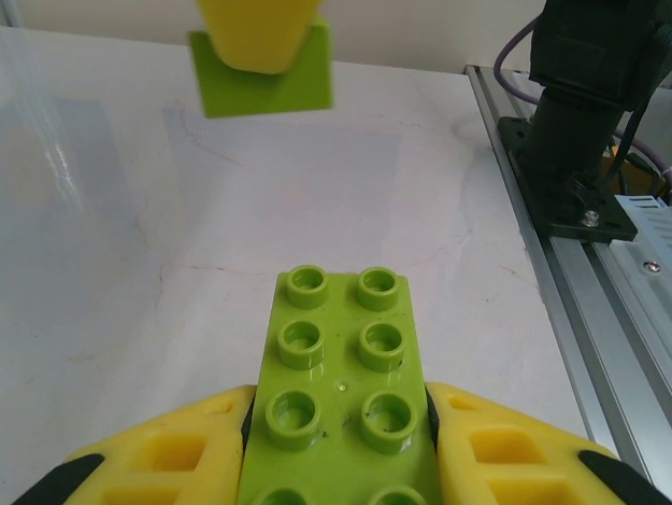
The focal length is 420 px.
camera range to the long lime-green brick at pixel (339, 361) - 3 inches.
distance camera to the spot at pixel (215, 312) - 9 inches.
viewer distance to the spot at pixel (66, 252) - 10 inches.
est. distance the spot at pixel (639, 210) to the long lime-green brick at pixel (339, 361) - 14 inches.
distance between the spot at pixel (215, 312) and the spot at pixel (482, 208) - 8 inches.
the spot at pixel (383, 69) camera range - 23 inches.
